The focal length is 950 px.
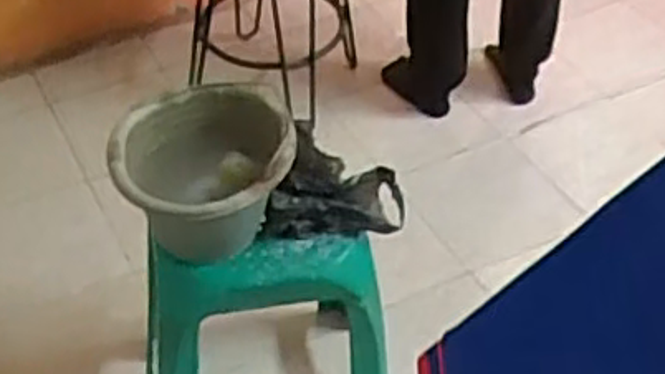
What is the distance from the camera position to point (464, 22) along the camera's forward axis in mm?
2475

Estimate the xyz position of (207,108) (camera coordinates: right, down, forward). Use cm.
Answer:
(-18.3, -11.5, 137.3)

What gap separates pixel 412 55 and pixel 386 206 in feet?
4.173

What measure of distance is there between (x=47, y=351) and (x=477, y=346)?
1.716 metres

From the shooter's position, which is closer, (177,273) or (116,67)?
(177,273)

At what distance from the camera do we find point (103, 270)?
6.626ft

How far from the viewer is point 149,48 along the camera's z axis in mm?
2557

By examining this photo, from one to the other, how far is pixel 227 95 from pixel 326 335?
695 mm

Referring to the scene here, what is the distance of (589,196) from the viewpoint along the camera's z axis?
238.9 cm

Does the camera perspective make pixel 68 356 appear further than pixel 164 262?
Yes

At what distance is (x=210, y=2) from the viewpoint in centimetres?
246.0

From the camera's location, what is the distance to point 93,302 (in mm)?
1981

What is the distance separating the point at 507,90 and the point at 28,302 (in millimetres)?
1487

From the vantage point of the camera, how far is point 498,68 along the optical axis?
2.691 meters

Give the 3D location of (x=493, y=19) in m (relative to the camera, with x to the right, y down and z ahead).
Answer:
(0.409, -0.432, 2.495)

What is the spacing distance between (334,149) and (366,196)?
863 millimetres

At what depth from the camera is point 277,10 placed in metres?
2.707

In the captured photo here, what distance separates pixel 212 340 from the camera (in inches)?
72.59

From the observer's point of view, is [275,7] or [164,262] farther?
[275,7]

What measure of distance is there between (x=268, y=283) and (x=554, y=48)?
1300 mm

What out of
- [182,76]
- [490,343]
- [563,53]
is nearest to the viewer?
[490,343]

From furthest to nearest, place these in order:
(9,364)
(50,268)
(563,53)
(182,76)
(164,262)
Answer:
1. (182,76)
2. (563,53)
3. (50,268)
4. (9,364)
5. (164,262)

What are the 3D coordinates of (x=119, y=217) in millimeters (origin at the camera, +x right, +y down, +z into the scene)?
(-473, 69, 2069)
